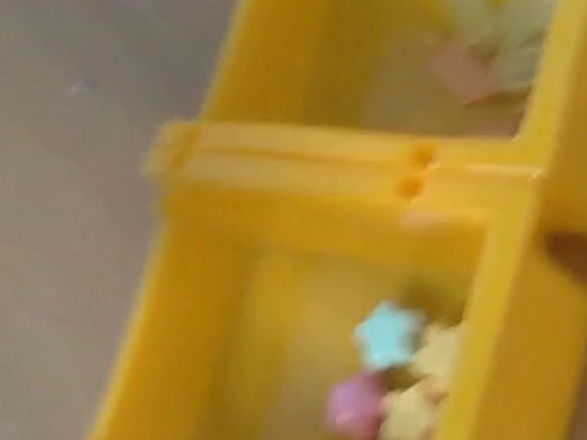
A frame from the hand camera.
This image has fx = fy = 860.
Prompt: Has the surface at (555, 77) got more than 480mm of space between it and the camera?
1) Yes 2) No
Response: 2

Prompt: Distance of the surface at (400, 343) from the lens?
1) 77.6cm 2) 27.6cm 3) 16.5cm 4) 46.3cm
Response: 2

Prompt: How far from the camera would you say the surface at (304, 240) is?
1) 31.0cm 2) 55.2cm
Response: 1

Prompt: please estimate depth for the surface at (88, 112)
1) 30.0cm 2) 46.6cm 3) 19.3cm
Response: 2

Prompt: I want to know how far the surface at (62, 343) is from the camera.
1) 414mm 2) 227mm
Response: 1

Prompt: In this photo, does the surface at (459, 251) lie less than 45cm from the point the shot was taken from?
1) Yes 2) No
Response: 1

